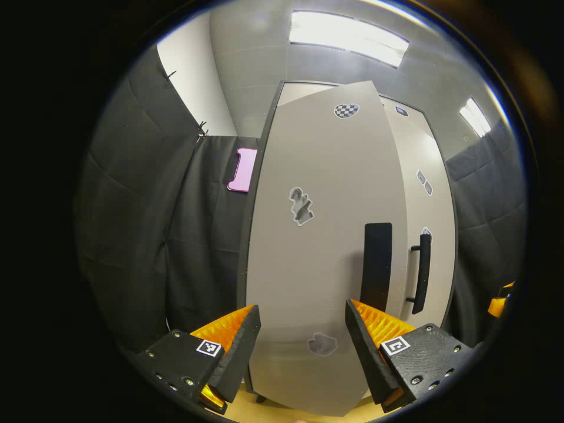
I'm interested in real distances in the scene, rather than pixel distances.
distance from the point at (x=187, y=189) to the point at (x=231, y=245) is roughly 0.514 m
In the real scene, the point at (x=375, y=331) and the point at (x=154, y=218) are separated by 1.206 m, point to point.
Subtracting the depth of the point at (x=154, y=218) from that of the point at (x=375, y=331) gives -0.866 m.
